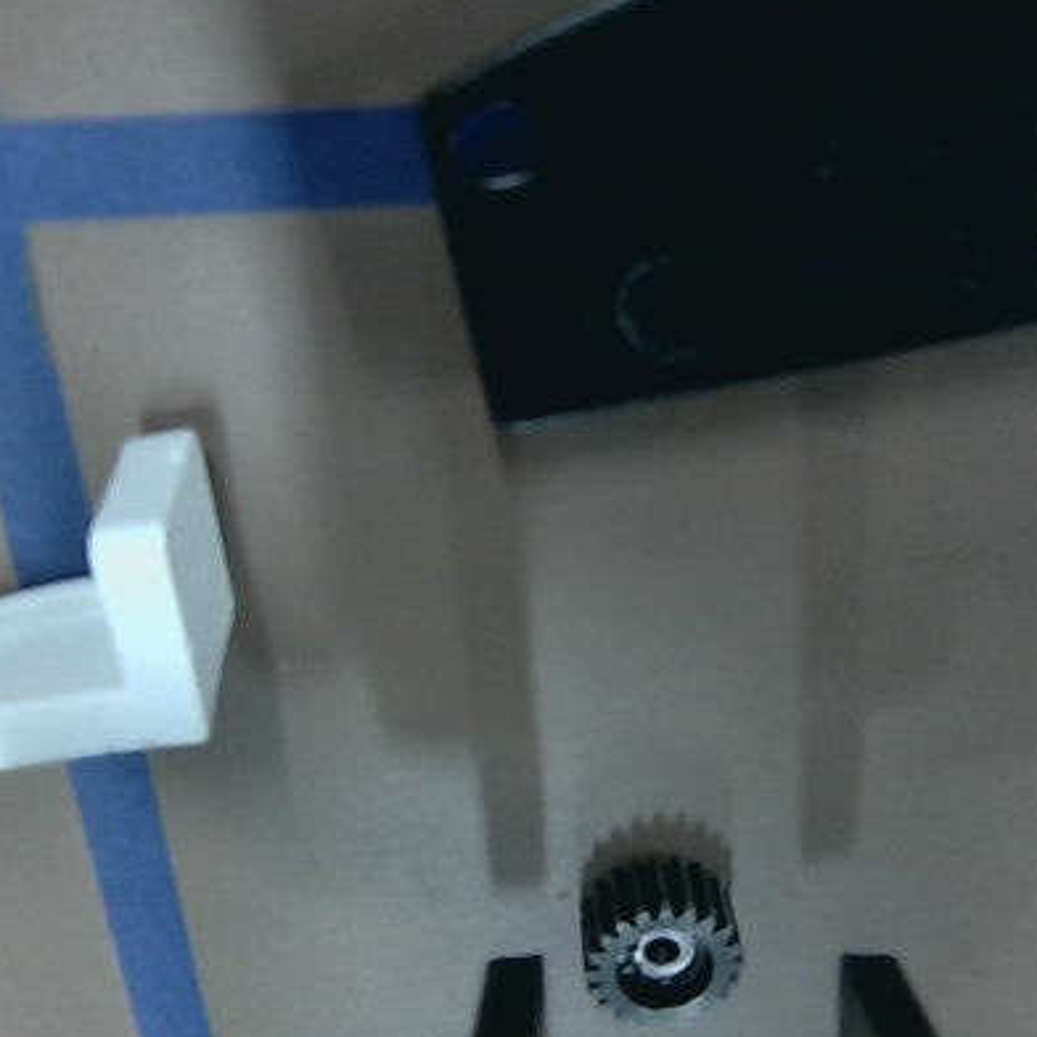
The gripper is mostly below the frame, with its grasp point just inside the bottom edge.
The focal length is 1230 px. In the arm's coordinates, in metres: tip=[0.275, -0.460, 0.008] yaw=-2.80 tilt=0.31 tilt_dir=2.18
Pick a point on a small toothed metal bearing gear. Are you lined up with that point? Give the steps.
Small toothed metal bearing gear: pixel (662, 948)
Where the gripper would land: (686, 1000)
Gap right in the picture ≈ -0.003 m
Gap up in the picture ≈ 0.005 m
Picture right, in the arm's axes = (cos(yaw), sin(yaw)) = (cos(-2.80), sin(-2.80)) = (-0.942, -0.335)
Picture up, in the arm's axes = (-sin(yaw), cos(yaw)) = (0.335, -0.942)
Move = gap right × picture right + gap up × picture up = -0.003 × (-0.942, -0.335) + 0.005 × (0.335, -0.942) = (0.005, -0.004) m
Goal = tip + move = (0.275, -0.460) + (0.005, -0.004) = (0.280, -0.464) m
Distance to move = √(0.005² + (-0.004)²) = 0.006 m
Lined up (within 0.02 m)? 0.006 < 0.02, so yes
